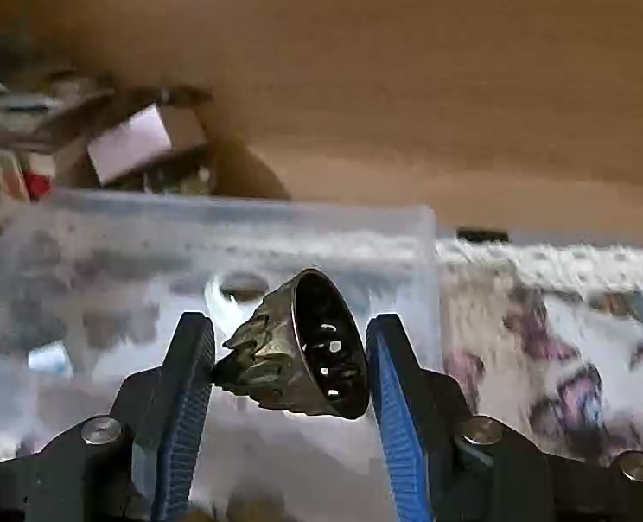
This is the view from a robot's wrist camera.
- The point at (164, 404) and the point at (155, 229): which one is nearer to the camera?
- Should be the point at (164, 404).
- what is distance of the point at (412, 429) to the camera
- About 8.5 cm.
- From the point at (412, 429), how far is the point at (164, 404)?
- I'd say 4.2 cm.
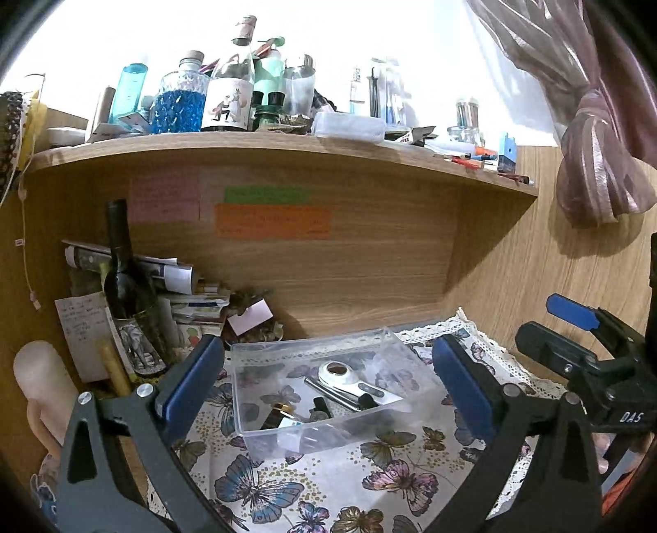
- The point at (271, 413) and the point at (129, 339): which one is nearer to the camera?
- Should be the point at (129, 339).
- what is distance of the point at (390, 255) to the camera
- About 52.4 cm.
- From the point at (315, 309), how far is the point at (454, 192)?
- I'd say 41.3 cm.
